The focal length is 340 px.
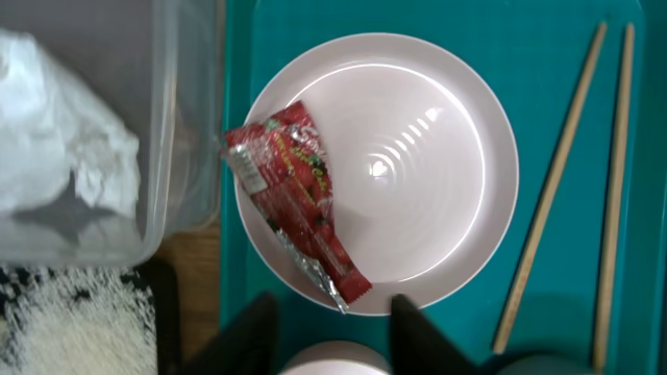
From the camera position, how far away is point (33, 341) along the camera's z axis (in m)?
0.259

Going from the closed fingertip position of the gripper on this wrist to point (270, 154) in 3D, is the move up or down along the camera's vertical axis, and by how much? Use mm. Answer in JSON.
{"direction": "up", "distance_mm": 54}

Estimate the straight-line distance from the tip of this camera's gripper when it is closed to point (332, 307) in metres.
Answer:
0.142

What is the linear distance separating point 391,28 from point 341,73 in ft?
0.164

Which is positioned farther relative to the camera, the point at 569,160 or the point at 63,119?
the point at 569,160

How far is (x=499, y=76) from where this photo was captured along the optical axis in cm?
23.8

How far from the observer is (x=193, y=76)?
0.205 m

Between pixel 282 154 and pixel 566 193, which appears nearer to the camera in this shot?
pixel 282 154

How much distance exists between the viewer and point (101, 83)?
24.9 cm

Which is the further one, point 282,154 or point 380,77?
point 380,77

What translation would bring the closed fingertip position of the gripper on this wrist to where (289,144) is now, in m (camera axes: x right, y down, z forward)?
(-0.027, -0.060, 0.110)

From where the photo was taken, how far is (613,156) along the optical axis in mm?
236

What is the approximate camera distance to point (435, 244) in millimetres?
242

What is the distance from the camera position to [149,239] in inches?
5.88

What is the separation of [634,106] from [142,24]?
35.5cm

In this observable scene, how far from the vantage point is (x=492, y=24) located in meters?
0.236

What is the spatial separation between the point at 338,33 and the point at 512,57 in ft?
0.407

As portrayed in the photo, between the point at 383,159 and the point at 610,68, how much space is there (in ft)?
0.562

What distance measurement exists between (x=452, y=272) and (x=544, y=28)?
0.598ft

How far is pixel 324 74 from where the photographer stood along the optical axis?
9.10 inches

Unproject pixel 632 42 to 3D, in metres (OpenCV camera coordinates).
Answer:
(0.203, -0.100, 0.229)

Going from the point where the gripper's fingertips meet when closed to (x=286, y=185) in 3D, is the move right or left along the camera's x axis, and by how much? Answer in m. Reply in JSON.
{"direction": "left", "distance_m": 0.028}

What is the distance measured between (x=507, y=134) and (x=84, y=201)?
0.945 ft

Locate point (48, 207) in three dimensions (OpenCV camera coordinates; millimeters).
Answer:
(-197, 14, 230)

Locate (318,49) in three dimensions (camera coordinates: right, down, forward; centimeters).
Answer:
(-1.1, -9.0, 22.0)
